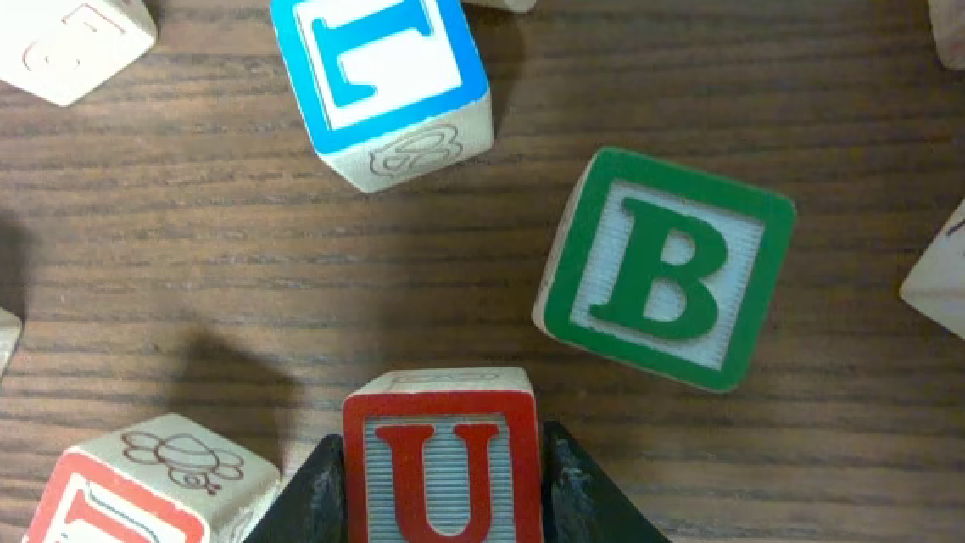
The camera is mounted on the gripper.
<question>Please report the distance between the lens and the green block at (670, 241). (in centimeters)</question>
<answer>8.1cm.</answer>
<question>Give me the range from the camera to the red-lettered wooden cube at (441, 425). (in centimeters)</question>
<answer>8.0cm or so.</answer>
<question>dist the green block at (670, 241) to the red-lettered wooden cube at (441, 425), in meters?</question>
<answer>My estimate is 0.043m.</answer>
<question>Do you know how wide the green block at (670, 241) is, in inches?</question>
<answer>It's about 1.2in across.</answer>
